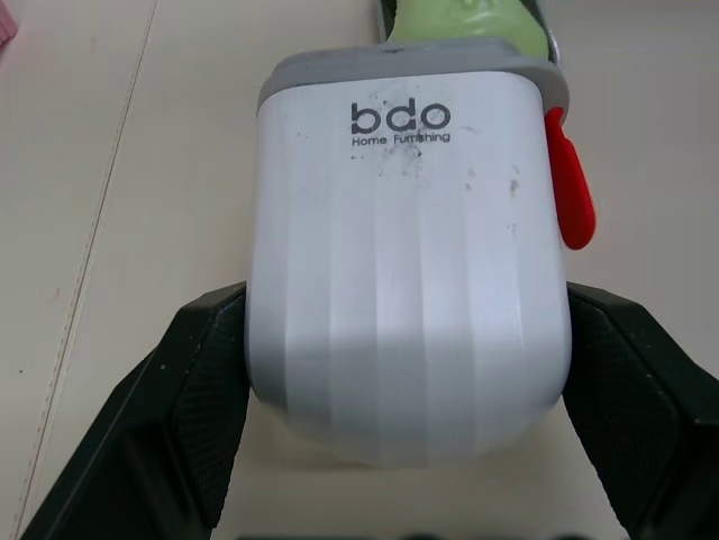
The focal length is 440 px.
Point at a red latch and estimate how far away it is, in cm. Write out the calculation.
Position in the image: (575, 207)
Opposite edges: (560, 108), (581, 247)
Size in the image = √((581 - 560)² + (247 - 108)²) = 141 px
True size ≈ 3.1 cm
Distance from the camera = focal length · true size / size in the image = 440 · 3.1 / 141 = 9.7 cm
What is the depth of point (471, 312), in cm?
7.0
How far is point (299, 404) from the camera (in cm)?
7.3
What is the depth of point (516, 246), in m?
0.075
